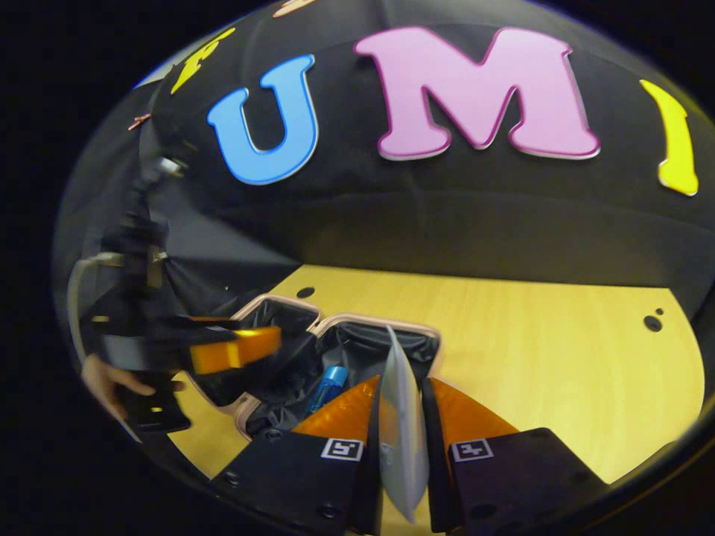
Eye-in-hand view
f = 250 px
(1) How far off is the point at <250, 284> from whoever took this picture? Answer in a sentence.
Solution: The z-distance from the camera to the point at <250, 284> is 81.7 centimeters.
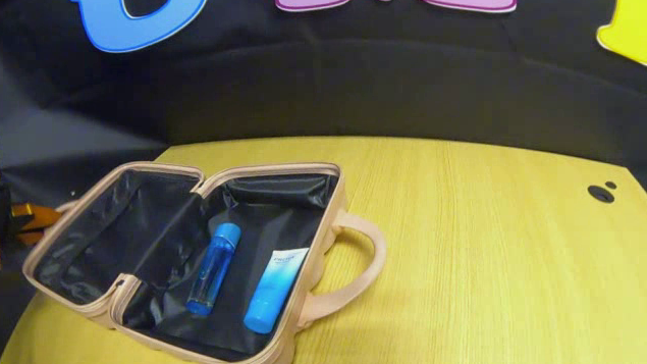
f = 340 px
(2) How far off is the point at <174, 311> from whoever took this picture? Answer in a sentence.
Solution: The z-distance from the camera to the point at <174, 311> is 35.3 centimeters.
